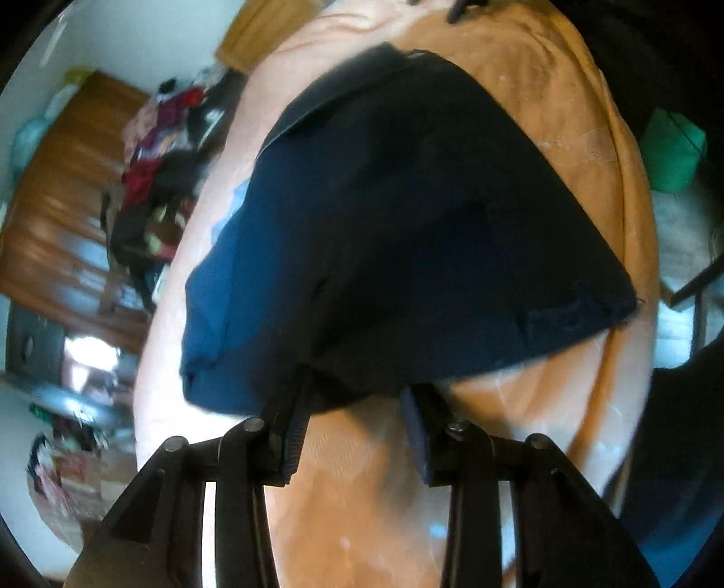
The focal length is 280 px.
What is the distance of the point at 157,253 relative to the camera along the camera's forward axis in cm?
145.6

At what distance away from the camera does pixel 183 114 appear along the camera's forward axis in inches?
48.06

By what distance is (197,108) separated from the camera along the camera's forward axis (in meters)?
1.182

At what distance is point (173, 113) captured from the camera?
1200 millimetres

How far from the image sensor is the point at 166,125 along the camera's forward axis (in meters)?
1.229

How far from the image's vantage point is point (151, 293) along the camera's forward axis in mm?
1499

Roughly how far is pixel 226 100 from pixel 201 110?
206 mm

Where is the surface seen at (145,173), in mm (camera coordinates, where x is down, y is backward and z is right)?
(-776, -1183, -1302)

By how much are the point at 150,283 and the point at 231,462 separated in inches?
77.43

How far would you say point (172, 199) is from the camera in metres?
1.397

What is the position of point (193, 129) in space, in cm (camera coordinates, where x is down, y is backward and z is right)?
(-105.2, -123.2, -101.3)

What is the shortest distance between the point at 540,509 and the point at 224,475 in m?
0.081

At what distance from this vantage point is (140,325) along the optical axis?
5.361ft

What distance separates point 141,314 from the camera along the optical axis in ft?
5.400

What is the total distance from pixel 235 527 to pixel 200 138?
1.809m

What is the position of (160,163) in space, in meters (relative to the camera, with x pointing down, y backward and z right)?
(-0.850, -1.226, -1.221)
